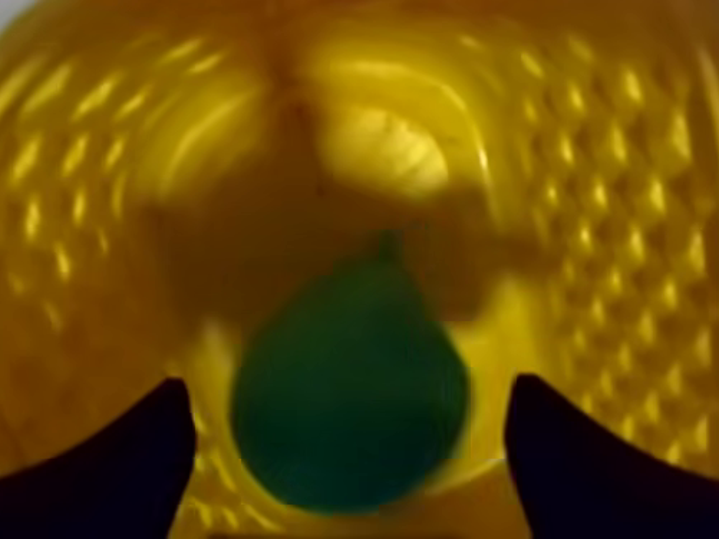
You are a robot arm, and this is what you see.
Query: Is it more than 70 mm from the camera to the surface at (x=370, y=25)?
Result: Yes.
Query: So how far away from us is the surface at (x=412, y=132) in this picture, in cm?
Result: 18.4 cm.
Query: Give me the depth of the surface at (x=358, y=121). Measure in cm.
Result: 18.3 cm.
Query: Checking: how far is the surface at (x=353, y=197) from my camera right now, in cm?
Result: 18.8 cm.
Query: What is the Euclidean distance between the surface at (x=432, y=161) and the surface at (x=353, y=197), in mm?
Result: 29 mm.
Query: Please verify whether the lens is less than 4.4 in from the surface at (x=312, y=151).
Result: No.
